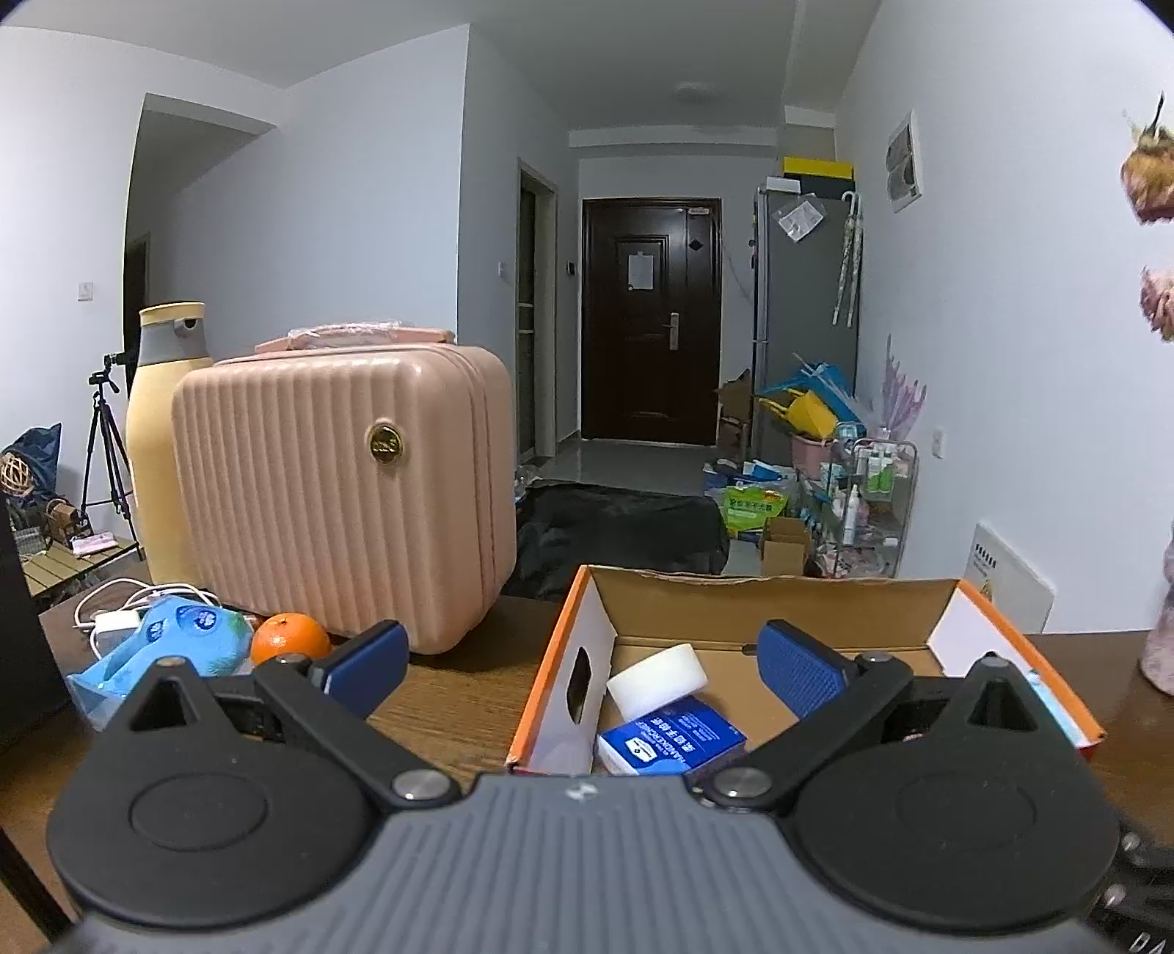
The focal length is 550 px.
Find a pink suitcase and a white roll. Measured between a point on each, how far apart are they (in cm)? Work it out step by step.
Pink suitcase: at (348, 481), depth ≈ 36.6 cm
White roll: at (658, 680), depth ≈ 31.2 cm
Difference across the image ≈ 24.3 cm
Depth difference = 36.6 - 31.2 = 5.4 cm
Distance = √(difference across the image² + depth difference²) = √(24.3² + 5.4²) = 24.9 cm
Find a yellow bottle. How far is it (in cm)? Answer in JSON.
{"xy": [173, 349], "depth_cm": 44.1}
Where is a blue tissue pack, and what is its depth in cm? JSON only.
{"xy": [687, 740], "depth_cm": 29.3}
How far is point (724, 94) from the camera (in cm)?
297.7
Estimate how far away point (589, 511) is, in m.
1.23
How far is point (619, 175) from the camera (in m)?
4.15
